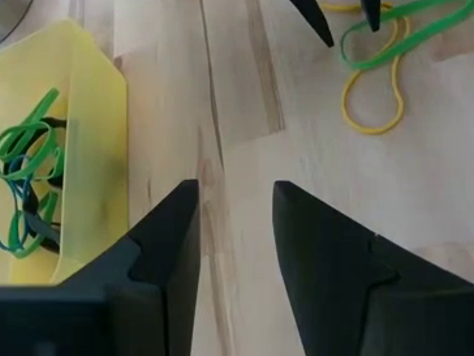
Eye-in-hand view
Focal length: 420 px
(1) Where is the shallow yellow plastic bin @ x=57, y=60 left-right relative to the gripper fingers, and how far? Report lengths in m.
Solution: 0.123m to the left, approximately.
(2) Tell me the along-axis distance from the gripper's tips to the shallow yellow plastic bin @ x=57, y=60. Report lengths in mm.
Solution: It's 236mm.
